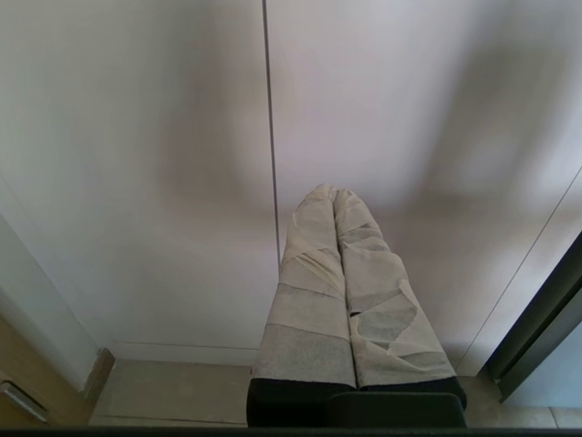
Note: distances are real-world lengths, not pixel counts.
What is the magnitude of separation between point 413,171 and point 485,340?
56.6cm

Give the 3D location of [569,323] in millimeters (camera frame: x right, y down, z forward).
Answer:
(530, 199, 750)

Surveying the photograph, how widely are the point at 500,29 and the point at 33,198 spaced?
0.738 meters

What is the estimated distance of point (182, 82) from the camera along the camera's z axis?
52.3 cm

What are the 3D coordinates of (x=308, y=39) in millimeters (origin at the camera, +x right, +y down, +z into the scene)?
(21, -212, 475)

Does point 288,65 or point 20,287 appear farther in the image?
point 20,287

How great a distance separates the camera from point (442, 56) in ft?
1.571

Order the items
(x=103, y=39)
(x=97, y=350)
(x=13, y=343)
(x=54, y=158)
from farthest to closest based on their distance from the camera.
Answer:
1. (x=97, y=350)
2. (x=13, y=343)
3. (x=54, y=158)
4. (x=103, y=39)

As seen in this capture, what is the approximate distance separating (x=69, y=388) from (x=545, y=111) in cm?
111.3

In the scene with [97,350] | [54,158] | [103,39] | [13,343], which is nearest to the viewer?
[103,39]

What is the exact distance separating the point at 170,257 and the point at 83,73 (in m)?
0.376

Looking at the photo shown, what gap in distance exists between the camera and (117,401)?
1.066m

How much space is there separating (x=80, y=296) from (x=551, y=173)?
37.22 inches

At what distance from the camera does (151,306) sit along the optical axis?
0.921 metres

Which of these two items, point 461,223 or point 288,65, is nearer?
point 288,65

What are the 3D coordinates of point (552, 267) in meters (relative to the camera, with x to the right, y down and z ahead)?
(0.492, 0.093, 0.742)

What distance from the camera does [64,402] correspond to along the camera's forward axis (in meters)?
0.942

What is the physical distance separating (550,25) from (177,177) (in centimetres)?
53.2

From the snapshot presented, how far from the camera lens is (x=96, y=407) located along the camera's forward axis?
41.71 inches

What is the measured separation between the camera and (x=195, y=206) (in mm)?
683

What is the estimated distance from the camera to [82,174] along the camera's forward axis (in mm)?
641

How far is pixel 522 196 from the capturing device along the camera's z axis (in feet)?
2.059

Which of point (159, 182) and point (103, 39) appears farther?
point (159, 182)
